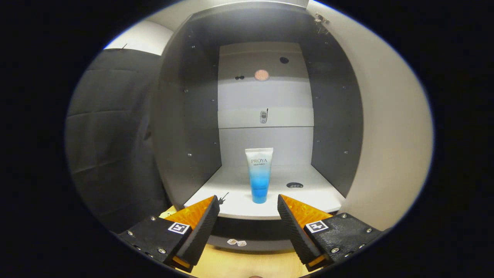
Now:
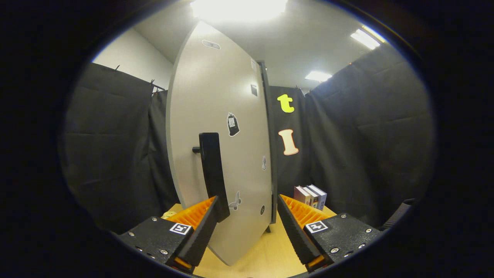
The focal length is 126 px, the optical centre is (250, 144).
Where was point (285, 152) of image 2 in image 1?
hidden
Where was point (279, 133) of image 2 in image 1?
hidden
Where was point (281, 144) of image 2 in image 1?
hidden
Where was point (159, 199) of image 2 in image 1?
[164, 190]
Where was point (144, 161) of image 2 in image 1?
[148, 143]
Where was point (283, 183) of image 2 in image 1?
hidden
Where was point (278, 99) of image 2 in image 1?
hidden
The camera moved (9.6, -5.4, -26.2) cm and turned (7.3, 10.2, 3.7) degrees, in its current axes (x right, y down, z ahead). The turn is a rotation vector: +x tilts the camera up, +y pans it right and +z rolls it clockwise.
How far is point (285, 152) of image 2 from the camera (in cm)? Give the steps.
Same point in image 1: hidden, so can't triangulate
Depth by eye ≈ 126.7 cm
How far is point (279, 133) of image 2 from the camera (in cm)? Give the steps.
Same point in image 1: hidden, so can't triangulate
Depth by eye ≈ 129.8 cm
